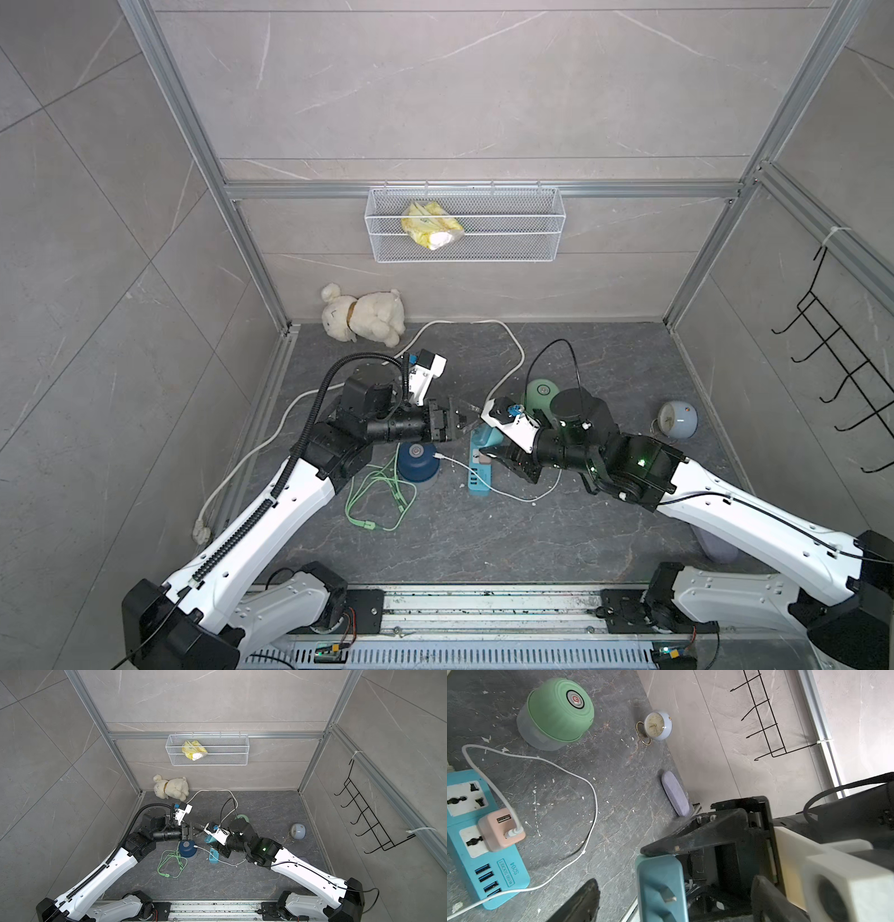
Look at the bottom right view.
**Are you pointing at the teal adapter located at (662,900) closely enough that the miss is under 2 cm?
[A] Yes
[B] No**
B

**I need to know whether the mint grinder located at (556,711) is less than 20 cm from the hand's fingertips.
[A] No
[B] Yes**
A

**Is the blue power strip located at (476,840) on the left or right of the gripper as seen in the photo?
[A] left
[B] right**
A

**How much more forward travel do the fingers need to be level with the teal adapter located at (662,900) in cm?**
1.4 cm.

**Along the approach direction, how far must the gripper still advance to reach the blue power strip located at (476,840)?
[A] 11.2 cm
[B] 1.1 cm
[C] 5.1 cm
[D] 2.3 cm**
A

